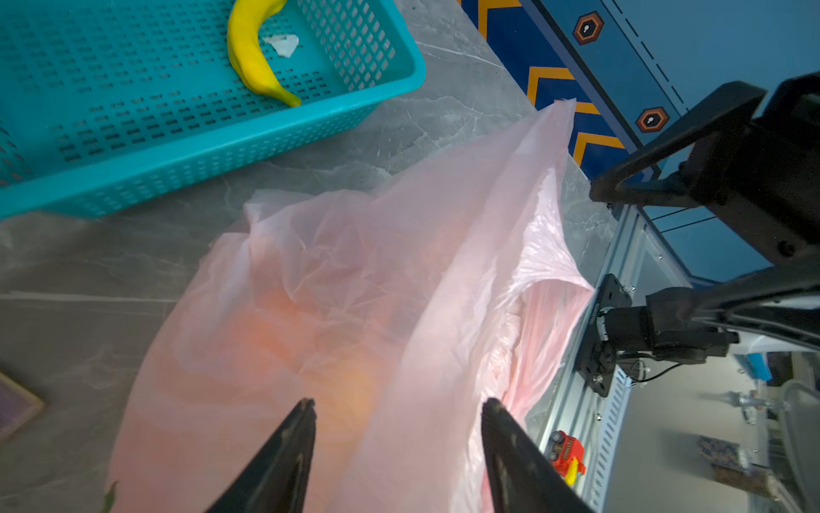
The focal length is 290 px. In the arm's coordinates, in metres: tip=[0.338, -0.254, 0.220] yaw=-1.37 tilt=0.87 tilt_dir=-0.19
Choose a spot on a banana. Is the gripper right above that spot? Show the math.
Banana: pixel (254, 73)
Spot straight below the gripper: (306, 377)
Error right in the image ≈ -0.082 m
Error up in the image ≈ 0.273 m
Image right, in the arm's axes = (cos(yaw), sin(yaw)) = (cos(-1.37), sin(-1.37)) = (0.199, -0.980)
Image up, in the arm's axes = (-sin(yaw), cos(yaw)) = (0.980, 0.199)
Move = error right × image right + error up × image up = -0.082 × (0.199, -0.980) + 0.273 × (0.980, 0.199) = (0.251, 0.135) m
Goal = tip + move = (0.338, -0.254) + (0.251, 0.135) = (0.589, -0.119) m
Distance to move = √(0.251² + 0.135²) = 0.285 m
Lined up (within 0.02 m)? 0.285 ≥ 0.02, so no
